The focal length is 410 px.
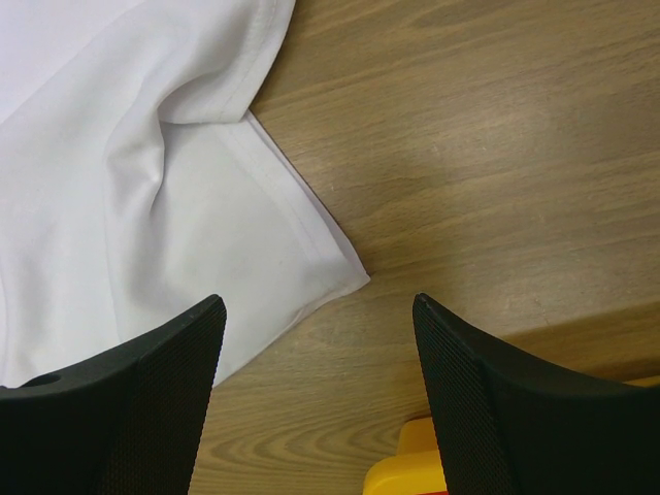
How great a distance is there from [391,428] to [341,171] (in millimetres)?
146

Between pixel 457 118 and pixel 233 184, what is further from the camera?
pixel 233 184

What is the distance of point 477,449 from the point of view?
85mm

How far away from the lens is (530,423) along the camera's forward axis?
6.2cm

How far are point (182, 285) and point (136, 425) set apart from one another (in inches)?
6.43

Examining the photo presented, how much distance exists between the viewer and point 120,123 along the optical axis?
0.215 meters

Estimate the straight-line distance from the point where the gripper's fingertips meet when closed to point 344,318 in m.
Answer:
0.078

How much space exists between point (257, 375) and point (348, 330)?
6.4 cm

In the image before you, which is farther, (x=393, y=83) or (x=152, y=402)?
(x=393, y=83)

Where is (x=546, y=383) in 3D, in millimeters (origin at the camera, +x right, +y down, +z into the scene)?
(37, 23, 70)

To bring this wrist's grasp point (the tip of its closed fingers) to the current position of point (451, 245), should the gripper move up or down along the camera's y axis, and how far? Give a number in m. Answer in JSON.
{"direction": "up", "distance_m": 0.022}

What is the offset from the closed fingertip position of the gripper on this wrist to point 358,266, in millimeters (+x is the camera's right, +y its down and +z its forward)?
(20, -11, 68)

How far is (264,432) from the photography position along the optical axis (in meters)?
0.247

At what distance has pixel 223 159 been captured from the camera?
0.727 feet

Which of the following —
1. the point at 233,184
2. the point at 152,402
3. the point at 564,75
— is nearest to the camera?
the point at 152,402

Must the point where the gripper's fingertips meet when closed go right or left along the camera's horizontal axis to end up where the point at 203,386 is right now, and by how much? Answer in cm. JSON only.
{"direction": "left", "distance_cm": 3.4}

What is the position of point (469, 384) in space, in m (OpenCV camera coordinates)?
(0.030, 0.030, 0.090)

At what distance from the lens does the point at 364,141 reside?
8.10 inches

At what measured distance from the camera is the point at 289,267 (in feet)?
0.737

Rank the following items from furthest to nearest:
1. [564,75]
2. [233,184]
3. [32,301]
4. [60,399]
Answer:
[32,301] > [233,184] > [564,75] > [60,399]

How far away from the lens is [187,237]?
0.768 feet

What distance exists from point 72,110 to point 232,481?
247mm

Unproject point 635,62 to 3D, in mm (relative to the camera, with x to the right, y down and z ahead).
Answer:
(134, -83, 177)

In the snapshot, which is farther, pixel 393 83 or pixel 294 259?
pixel 294 259

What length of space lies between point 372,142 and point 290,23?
7.3 cm

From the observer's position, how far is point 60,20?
226 mm

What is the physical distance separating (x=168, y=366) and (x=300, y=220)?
129 mm
